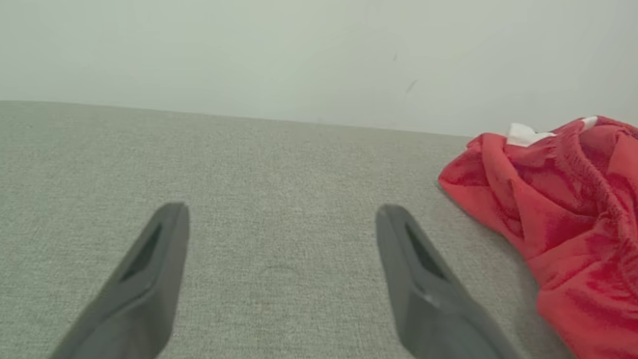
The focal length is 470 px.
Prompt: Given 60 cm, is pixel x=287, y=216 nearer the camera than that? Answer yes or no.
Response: yes

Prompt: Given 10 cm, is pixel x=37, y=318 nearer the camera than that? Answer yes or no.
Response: no

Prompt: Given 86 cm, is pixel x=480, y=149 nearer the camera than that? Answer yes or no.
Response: yes

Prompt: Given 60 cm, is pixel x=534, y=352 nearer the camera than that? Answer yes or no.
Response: yes

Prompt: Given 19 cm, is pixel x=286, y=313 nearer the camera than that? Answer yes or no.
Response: no

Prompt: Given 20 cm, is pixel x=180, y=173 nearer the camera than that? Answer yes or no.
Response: no

